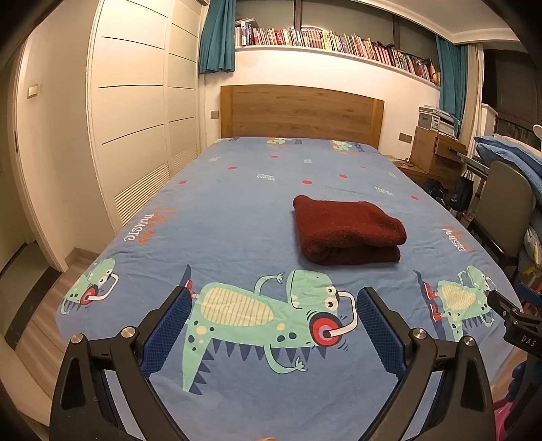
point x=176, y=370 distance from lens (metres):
0.252
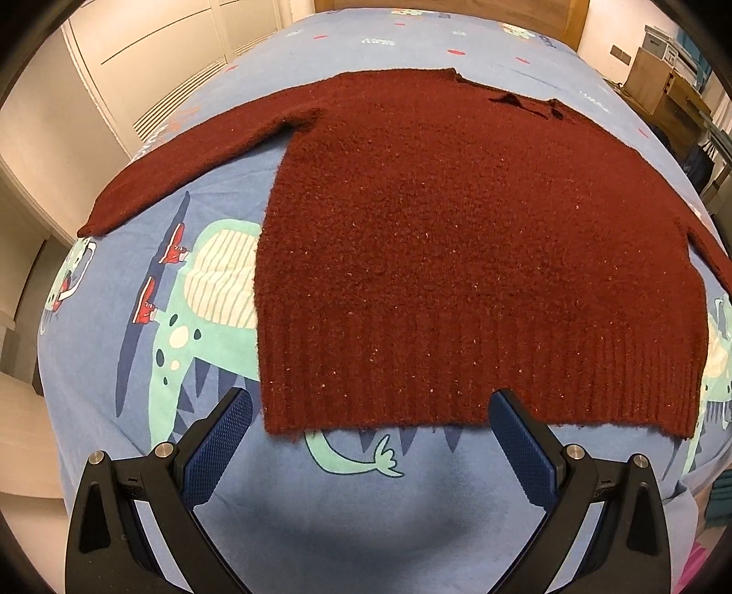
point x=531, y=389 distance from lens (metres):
0.142
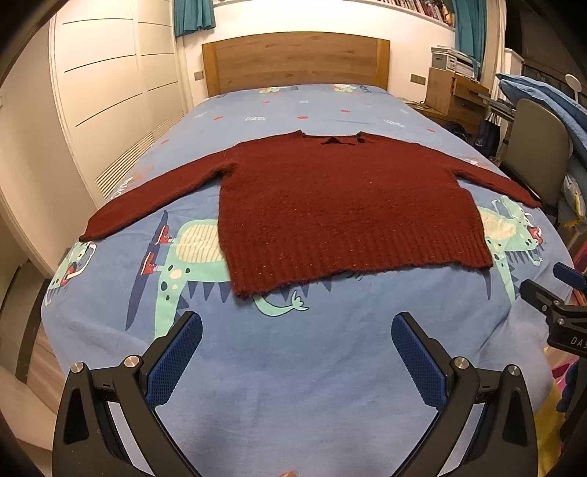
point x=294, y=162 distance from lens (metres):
0.431
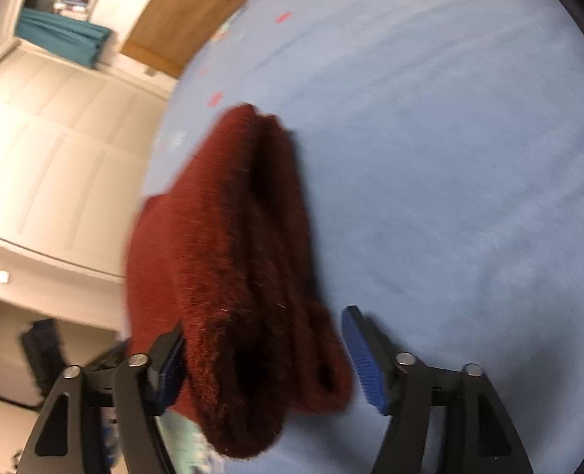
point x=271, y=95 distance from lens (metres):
0.293
